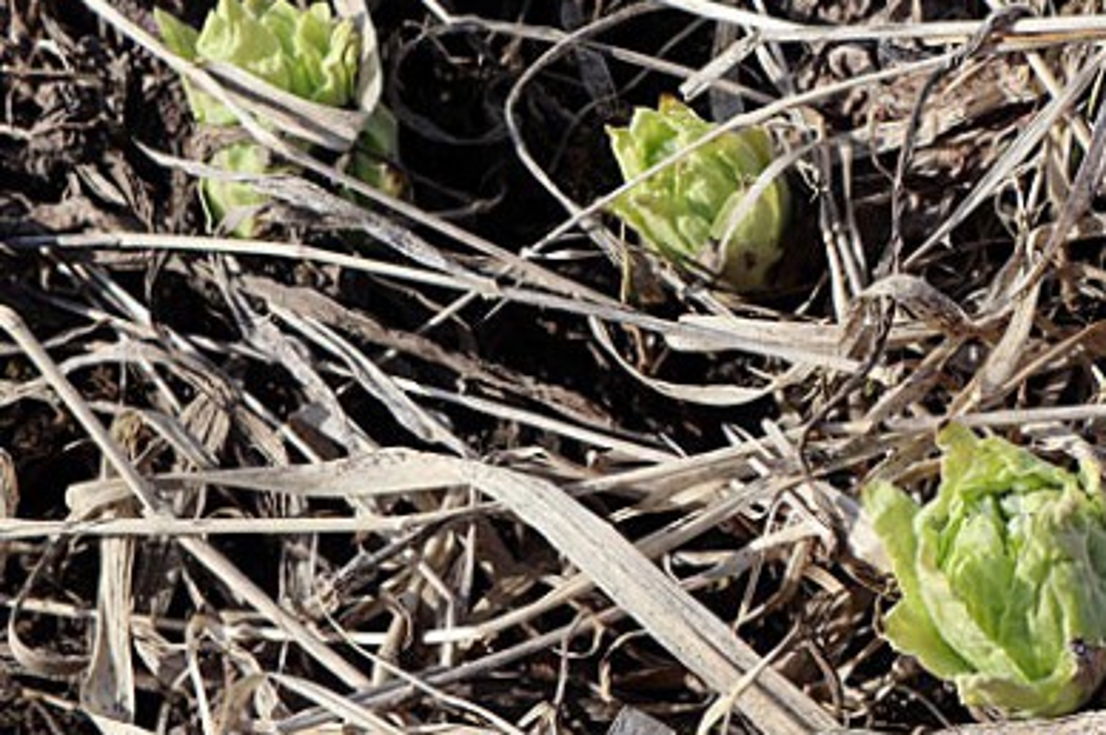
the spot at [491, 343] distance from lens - 62.2 cm
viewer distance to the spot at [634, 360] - 61.3 cm
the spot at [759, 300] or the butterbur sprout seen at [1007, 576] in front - the butterbur sprout seen at [1007, 576]
